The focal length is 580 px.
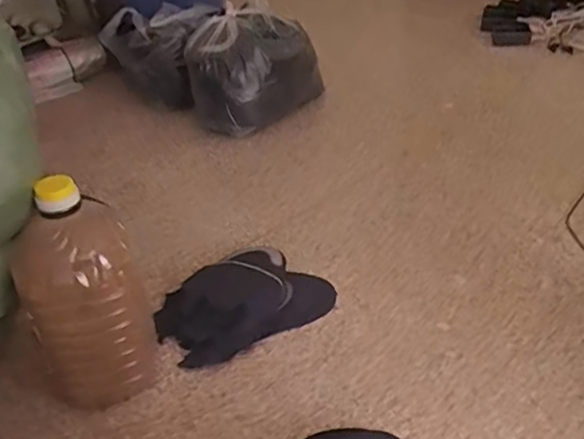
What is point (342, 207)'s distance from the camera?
1303 mm

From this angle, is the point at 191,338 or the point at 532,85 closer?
the point at 191,338

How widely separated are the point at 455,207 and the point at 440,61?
2.343 feet

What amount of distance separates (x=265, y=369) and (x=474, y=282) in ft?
1.466

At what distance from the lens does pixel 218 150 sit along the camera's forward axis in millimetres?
1408

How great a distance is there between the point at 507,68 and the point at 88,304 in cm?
147.5

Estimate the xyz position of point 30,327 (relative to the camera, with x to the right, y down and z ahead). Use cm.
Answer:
(-39.7, 16.4, 87.9)

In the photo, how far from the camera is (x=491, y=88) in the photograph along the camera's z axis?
5.578 feet

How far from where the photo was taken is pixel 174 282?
115.8cm

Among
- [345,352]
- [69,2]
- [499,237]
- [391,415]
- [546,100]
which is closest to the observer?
[391,415]

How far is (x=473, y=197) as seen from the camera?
4.381 ft

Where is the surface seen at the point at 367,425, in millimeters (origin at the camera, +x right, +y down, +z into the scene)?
(122, 330, 930)

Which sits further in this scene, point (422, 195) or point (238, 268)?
point (422, 195)

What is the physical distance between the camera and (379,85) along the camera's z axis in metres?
1.669

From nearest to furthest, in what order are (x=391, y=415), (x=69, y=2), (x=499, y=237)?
(x=391, y=415), (x=499, y=237), (x=69, y=2)

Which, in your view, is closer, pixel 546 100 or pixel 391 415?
pixel 391 415

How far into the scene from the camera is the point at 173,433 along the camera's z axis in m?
0.930

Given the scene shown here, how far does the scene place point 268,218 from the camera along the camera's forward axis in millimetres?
1262

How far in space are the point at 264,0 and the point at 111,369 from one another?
961mm

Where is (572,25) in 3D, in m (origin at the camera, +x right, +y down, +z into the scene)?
(0.917, -0.632, 1.889)

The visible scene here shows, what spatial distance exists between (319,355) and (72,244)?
463 millimetres

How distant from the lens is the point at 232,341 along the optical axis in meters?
1.049

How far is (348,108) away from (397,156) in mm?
217
